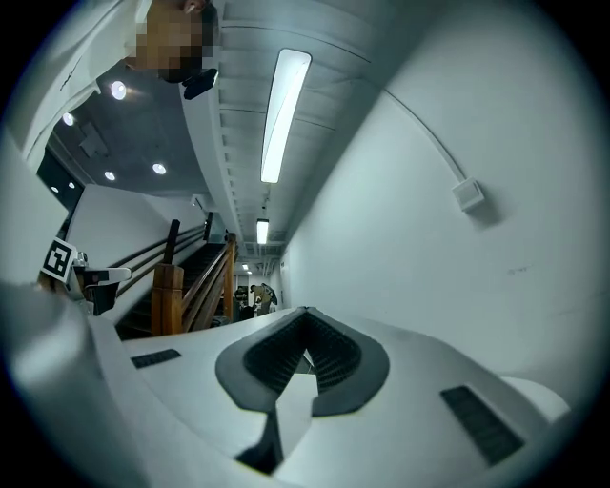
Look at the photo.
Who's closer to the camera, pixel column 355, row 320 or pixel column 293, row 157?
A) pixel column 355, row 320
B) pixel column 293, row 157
A
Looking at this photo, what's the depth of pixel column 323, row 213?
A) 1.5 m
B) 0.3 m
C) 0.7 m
A
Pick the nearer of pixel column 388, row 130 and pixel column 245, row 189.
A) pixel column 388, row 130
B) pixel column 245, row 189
A
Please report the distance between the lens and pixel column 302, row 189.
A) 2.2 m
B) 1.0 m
A
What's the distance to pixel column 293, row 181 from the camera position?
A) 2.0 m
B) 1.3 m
A
